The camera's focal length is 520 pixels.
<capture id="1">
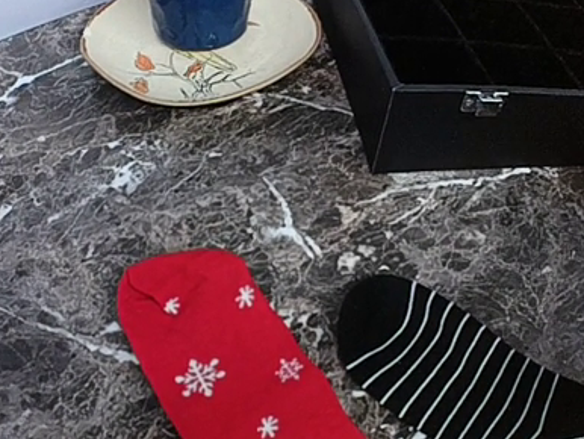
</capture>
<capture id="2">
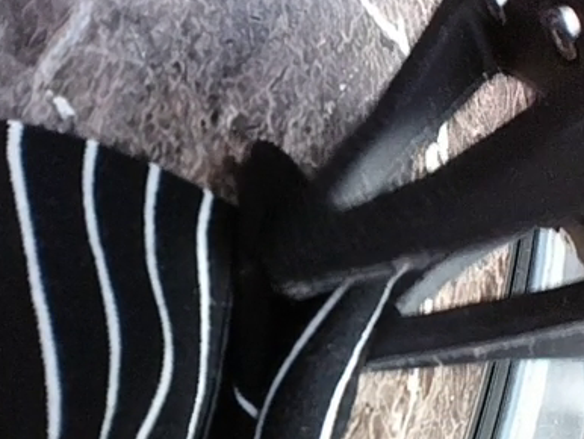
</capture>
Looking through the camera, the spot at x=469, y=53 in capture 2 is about 0.094m away.
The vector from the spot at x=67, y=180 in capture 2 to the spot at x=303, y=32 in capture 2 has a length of 0.072m.
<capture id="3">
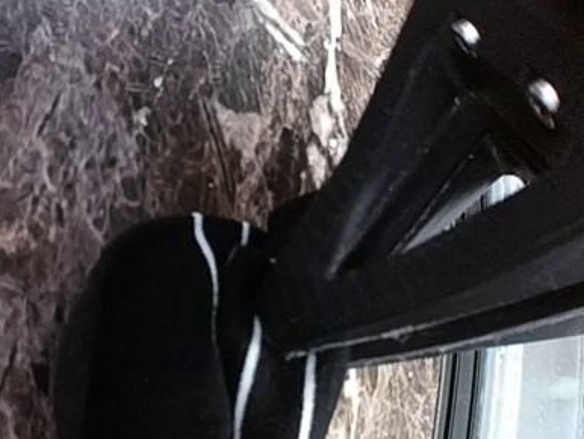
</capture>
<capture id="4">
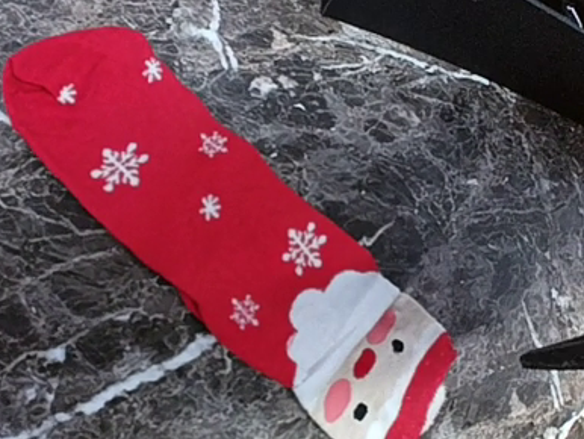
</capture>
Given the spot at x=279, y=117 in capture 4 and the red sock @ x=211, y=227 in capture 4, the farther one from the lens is the spot at x=279, y=117 in capture 4.
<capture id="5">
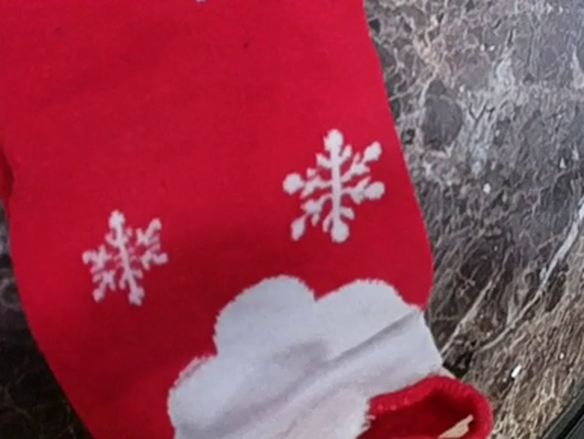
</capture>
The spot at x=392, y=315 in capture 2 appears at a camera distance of 0.097m.
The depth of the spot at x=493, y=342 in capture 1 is 0.283m.
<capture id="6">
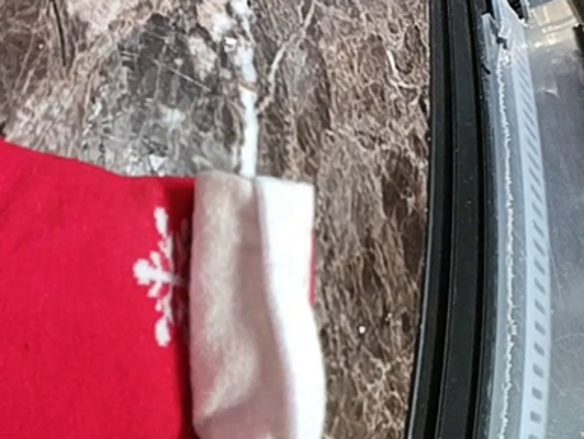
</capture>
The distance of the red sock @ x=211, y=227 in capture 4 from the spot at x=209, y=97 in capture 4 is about 0.074m.
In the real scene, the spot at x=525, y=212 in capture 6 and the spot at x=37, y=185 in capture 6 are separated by 0.234m, point to point.
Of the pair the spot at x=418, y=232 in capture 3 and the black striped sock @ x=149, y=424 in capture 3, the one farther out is the spot at x=418, y=232 in capture 3.
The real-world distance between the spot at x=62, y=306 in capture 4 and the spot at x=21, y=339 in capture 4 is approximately 0.022m.
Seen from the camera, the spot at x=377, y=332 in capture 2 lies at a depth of 0.097m.
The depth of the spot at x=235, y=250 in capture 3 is 0.099m.
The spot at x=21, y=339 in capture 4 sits 0.185m from the camera.
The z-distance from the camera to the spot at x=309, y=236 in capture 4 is 0.239m.
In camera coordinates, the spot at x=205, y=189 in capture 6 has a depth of 0.096m.
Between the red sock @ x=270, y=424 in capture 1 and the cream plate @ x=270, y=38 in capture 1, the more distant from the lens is the cream plate.
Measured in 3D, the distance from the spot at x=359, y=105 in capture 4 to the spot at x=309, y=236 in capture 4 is 0.093m.
